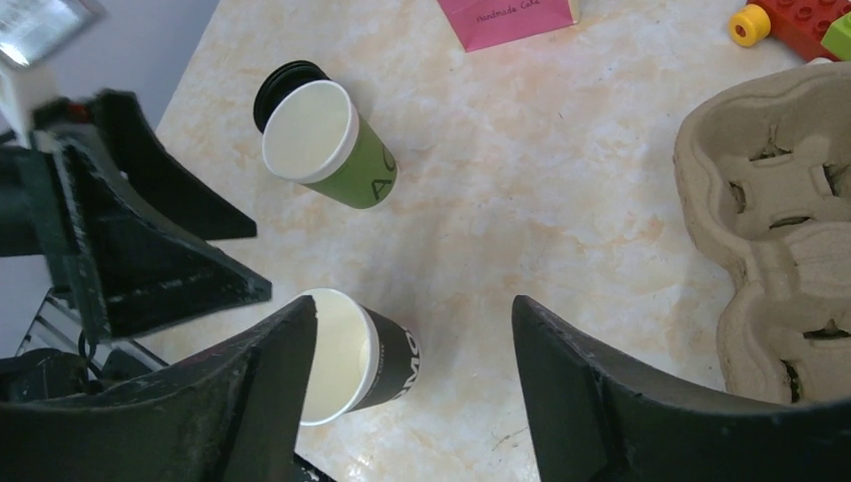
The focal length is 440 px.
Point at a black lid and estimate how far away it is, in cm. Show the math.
Location: (296, 72)
Edges: (253, 113), (315, 64)
Size in pixels = √((315 − 253)² + (113 − 64)²) = 79 px
True size ≈ 8.5 cm
Depth = focal length × true size / size in pixels = 440 × 8.5 / 79 = 47.3 cm
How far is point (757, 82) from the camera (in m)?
0.243
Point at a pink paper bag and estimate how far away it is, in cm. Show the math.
Location: (489, 22)
Edges: (452, 25), (569, 25)
Size in pixels = 569 − 452 = 117 px
True size ≈ 10.9 cm
Depth = focal length × true size / size in pixels = 440 × 10.9 / 117 = 41.0 cm
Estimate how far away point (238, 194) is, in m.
0.525
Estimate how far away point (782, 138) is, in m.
0.259
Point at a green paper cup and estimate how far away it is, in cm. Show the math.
Location: (326, 153)
Edges: (289, 180), (366, 124)
Size in pixels = √((366 − 289)² + (180 − 124)²) = 95 px
True size ≈ 7.6 cm
Depth = focal length × true size / size in pixels = 440 × 7.6 / 95 = 35.2 cm
